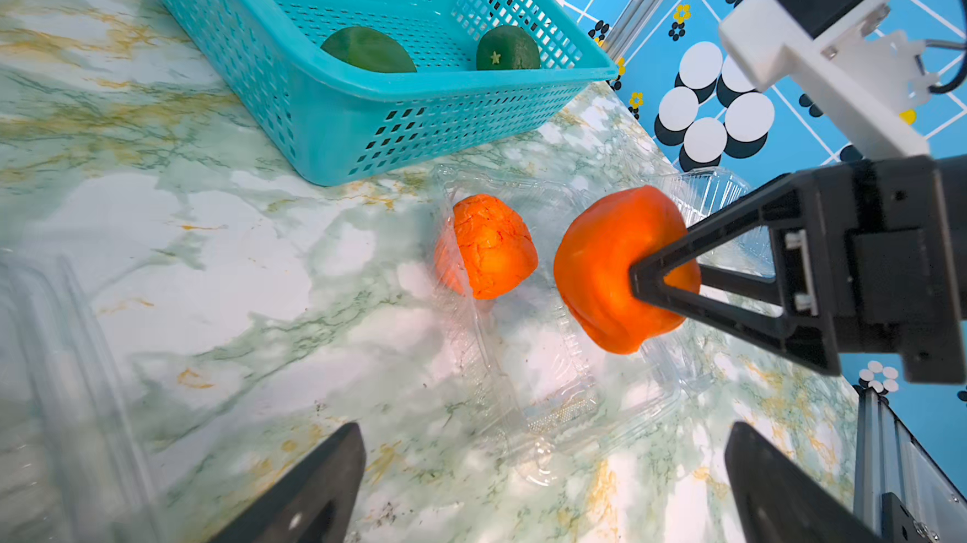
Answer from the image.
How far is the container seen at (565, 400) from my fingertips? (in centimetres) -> about 16.6 cm
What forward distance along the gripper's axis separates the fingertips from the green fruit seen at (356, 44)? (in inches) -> about 7.8 in
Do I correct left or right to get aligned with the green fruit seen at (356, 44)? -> left
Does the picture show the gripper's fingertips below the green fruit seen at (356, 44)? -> yes
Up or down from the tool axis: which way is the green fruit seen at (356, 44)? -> up
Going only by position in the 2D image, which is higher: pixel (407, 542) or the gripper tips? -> the gripper tips
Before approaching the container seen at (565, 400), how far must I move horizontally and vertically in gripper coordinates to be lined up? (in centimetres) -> right by 1.9 cm / down by 12.0 cm
